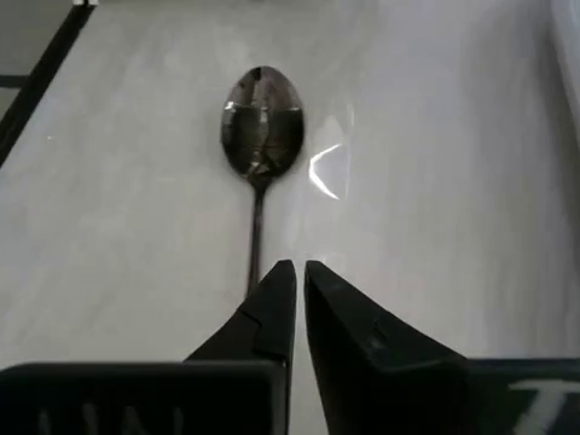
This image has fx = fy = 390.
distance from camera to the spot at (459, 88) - 19.8 centimeters
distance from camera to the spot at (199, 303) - 15.6 centimeters
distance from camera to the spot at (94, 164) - 19.2 centimeters
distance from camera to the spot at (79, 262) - 16.7 centimeters
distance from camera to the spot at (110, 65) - 22.5 centimeters
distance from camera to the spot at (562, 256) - 15.3 centimeters
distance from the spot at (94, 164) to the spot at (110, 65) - 7.1 centimeters
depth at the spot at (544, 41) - 20.6 centimeters
